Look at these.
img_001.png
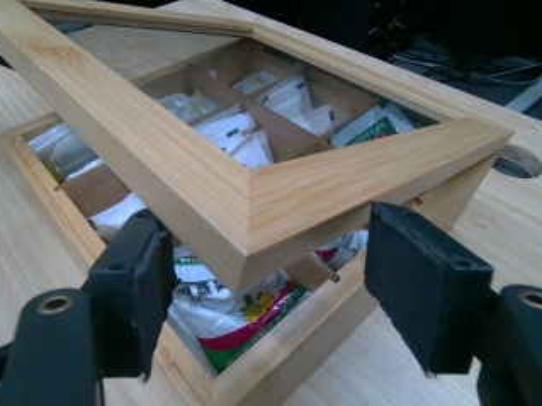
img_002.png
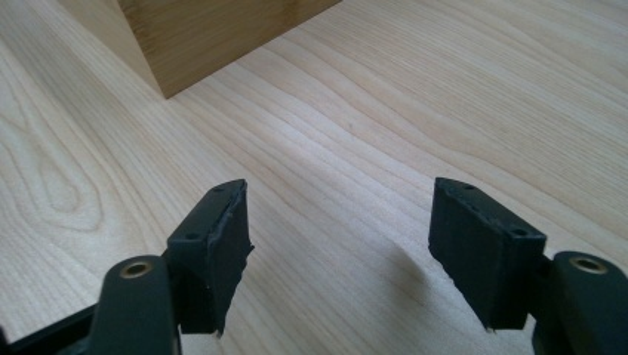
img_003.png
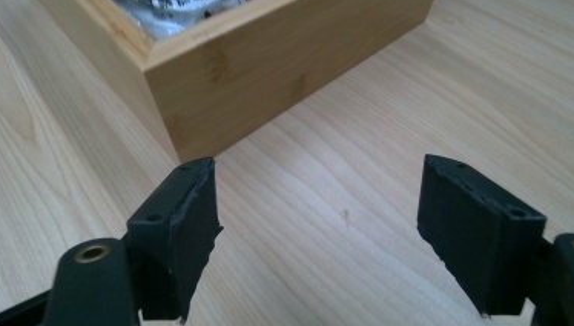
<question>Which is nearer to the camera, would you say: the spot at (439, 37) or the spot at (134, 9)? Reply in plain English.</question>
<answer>Comparing the spot at (439, 37) with the spot at (134, 9), the nearer to the camera is the spot at (134, 9).</answer>
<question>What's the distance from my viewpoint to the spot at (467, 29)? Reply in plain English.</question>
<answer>From the lens, the spot at (467, 29) is about 26.6 centimetres away.</answer>
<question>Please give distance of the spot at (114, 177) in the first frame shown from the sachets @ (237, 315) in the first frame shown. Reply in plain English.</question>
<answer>A straight line from the spot at (114, 177) in the first frame shown to the sachets @ (237, 315) in the first frame shown would be 11.5 centimetres long.</answer>
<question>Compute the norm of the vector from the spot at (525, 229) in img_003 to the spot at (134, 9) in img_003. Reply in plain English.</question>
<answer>The distance separating the spot at (525, 229) in img_003 and the spot at (134, 9) in img_003 is roughly 17.9 centimetres.</answer>
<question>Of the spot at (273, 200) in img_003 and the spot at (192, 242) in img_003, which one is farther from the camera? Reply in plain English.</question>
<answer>Ranking the spot at (192, 242) in img_003 and the spot at (273, 200) in img_003 by depth, the farther comes out as the spot at (273, 200) in img_003.</answer>
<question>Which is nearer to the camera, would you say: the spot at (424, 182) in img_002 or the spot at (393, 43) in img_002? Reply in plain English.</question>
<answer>Looking at the spot at (424, 182) in img_002 and the spot at (393, 43) in img_002, the camera sits closer to the spot at (424, 182) in img_002.</answer>
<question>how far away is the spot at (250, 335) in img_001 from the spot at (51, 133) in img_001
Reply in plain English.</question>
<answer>The spot at (51, 133) in img_001 and the spot at (250, 335) in img_001 are 18.5 centimetres apart.</answer>
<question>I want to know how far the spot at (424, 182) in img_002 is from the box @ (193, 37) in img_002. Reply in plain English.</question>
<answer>Between the spot at (424, 182) in img_002 and the box @ (193, 37) in img_002, the distance is 11.9 centimetres.</answer>
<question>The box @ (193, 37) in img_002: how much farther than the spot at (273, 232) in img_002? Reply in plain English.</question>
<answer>From the camera, the box @ (193, 37) in img_002 is more distant than the spot at (273, 232) in img_002 by 2.5 centimetres.</answer>
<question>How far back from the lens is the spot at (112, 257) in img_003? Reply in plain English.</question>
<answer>The spot at (112, 257) in img_003 lies at roughly 6.3 centimetres from the camera.</answer>
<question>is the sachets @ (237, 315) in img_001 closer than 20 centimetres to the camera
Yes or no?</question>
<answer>yes</answer>
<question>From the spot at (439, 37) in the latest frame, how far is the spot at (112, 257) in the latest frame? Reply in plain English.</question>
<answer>The spot at (439, 37) in the latest frame and the spot at (112, 257) in the latest frame sit about 27.5 centimetres from each other.</answer>
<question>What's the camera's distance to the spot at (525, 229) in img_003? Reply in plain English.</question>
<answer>Measured from the camera, the spot at (525, 229) in img_003 is 6.5 centimetres away.</answer>
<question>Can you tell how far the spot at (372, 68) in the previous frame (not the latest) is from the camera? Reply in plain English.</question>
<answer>The distance from the camera to the spot at (372, 68) in the previous frame (not the latest) is 16.8 centimetres.</answer>
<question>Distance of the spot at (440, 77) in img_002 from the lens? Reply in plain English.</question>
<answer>Along the camera's viewing axis, the spot at (440, 77) in img_002 is 16.5 centimetres out.</answer>
